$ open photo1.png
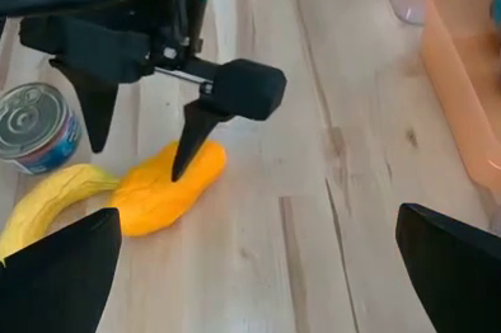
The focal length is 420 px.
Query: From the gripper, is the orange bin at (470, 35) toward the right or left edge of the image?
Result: right
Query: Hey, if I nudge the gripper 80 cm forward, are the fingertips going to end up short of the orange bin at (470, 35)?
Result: No.
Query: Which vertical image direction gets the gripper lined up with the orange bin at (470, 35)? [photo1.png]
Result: up
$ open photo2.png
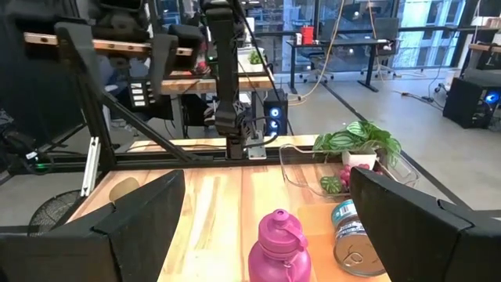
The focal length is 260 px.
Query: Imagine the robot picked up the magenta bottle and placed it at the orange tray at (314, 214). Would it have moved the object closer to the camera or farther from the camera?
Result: farther
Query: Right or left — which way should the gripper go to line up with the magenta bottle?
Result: right
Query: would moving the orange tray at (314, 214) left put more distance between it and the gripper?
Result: No.
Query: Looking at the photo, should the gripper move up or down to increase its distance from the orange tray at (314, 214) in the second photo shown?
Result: up
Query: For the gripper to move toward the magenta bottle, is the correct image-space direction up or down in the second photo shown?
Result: down
